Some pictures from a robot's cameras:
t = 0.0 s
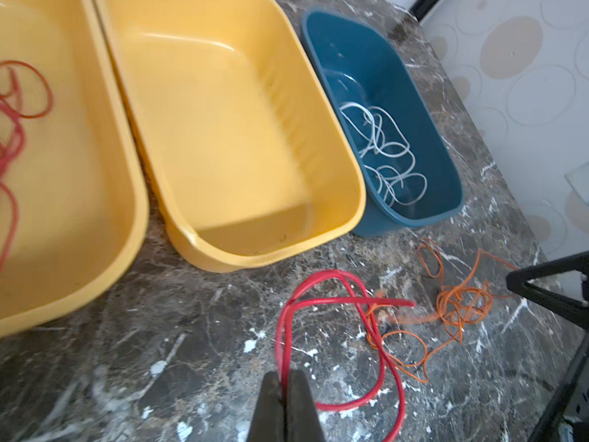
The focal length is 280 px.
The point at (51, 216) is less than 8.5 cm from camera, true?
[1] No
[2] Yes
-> 1
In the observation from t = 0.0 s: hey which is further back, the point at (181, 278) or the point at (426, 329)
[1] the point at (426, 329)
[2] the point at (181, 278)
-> 1
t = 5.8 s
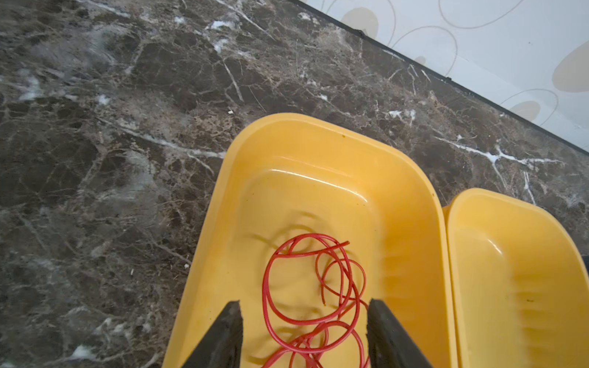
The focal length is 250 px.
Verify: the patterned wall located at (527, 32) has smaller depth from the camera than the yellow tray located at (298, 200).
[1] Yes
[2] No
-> 2
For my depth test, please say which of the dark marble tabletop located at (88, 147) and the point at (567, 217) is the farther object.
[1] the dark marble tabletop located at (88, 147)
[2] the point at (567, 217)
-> 2
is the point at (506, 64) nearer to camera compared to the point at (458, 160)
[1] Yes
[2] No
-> 2
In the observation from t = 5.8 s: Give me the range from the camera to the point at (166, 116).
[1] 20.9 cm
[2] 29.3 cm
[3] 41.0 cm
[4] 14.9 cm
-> 1
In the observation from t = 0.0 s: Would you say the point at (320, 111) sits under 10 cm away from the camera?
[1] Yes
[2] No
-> 2
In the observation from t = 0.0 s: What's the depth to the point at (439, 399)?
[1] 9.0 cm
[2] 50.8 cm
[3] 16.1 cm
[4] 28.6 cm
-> 4
